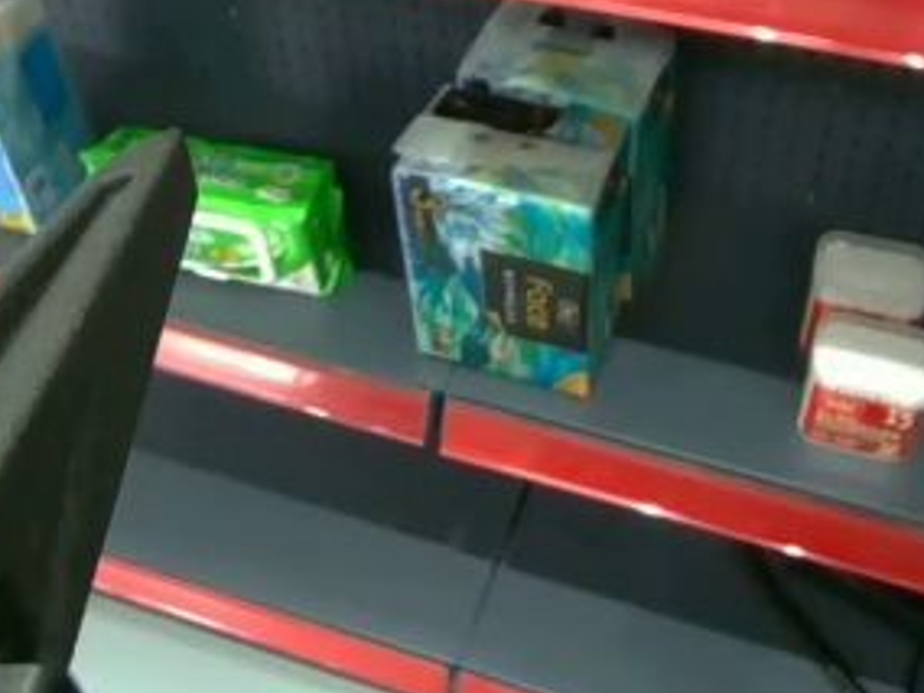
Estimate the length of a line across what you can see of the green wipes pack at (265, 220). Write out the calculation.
True size ≈ 9.4 cm
Edge pixels: (256, 282), (276, 153)
Apparent size = sqrt((276 - 256)^2 + (282 - 153)^2) = 131 px
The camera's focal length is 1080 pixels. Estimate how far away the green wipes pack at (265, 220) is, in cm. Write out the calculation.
Depth = focal length * true size / apparent size = 1080 * 9.4 / 131 = 77.5 cm
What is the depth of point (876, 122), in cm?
75.1
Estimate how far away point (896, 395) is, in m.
0.679
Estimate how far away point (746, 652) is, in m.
0.952
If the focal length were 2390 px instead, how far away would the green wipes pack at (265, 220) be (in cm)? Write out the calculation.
Depth = focal length * true size / apparent size = 2390 * 9.4 / 131 = 171.5 cm
